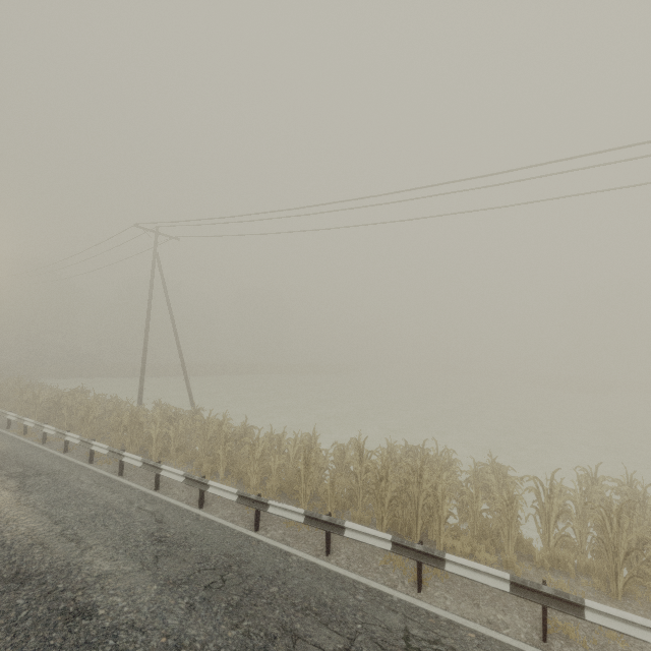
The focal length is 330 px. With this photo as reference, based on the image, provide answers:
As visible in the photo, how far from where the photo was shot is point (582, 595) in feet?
20.4

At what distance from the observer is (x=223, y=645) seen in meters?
4.73

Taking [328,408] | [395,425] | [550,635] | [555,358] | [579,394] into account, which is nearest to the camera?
[550,635]

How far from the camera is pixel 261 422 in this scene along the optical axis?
22.3 metres

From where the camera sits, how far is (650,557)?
7.14m

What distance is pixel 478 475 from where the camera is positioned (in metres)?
10.3

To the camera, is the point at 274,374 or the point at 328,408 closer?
the point at 328,408

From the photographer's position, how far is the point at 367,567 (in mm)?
6938

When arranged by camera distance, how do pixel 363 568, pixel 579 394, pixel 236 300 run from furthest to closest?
1. pixel 236 300
2. pixel 579 394
3. pixel 363 568

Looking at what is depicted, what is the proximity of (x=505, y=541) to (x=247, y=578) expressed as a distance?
5876mm

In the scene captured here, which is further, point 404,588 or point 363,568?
point 363,568

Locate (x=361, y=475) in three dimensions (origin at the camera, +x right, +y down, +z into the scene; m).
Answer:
(1.05, 4.37, 9.48)

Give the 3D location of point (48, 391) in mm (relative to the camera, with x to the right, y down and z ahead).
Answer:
(-17470, 4135, 20516)

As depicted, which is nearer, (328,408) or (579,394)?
(328,408)

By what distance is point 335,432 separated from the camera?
20.5m

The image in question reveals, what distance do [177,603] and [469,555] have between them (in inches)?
243

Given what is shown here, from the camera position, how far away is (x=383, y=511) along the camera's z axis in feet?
26.5
